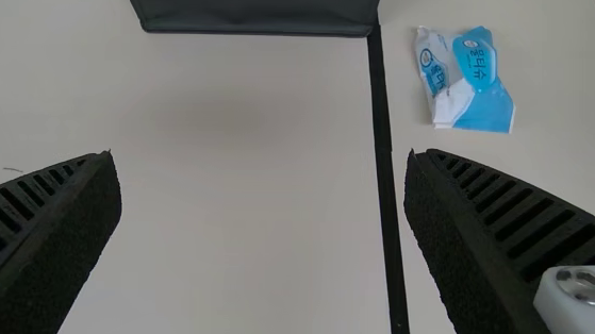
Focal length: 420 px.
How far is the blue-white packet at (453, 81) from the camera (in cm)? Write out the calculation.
Physical span ≈ 7.8 cm
Opposite edges: (425, 89), (496, 71)
Apparent span = √((496 − 425)² + (89 − 71)²) = 73 px
Distance from the camera = focal length × physical span ÷ apparent span = 420 × 7.8 ÷ 73 = 44.9 cm
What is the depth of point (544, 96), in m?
0.505
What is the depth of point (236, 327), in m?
0.393
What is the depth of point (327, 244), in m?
0.427
